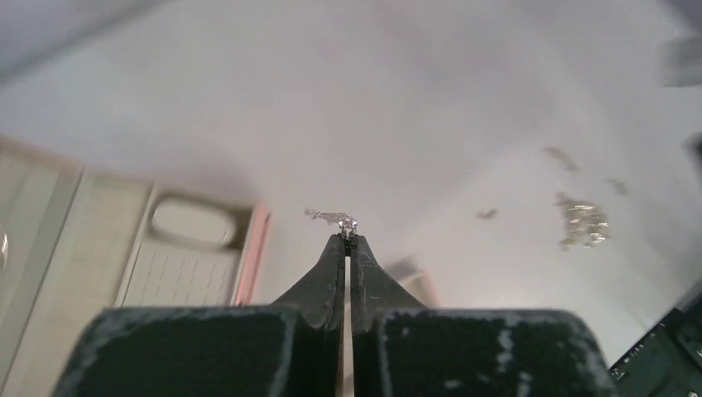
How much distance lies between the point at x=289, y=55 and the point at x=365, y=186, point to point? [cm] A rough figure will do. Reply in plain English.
The point at x=365, y=186 lies at a distance from the point at x=289, y=55 of about 20 cm.
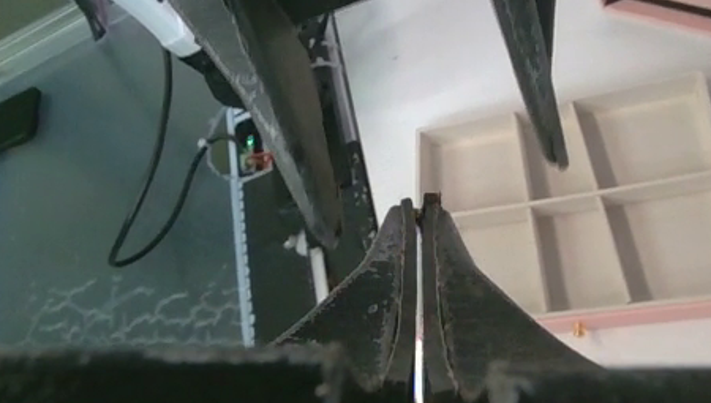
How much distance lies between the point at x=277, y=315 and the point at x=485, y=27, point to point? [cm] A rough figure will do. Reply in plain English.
The point at x=485, y=27 lies at a distance from the point at x=277, y=315 of about 30 cm.
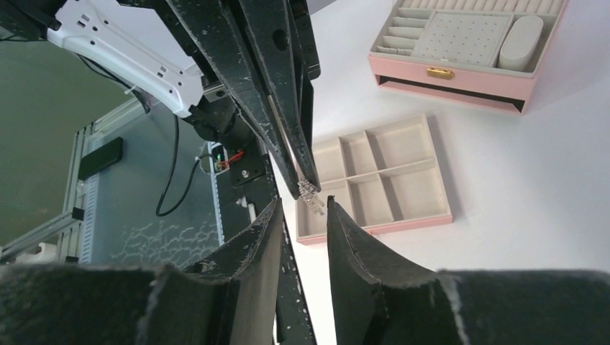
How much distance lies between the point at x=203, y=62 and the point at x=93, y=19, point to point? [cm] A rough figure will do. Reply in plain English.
The point at x=93, y=19 lies at a distance from the point at x=203, y=62 of about 33 cm.
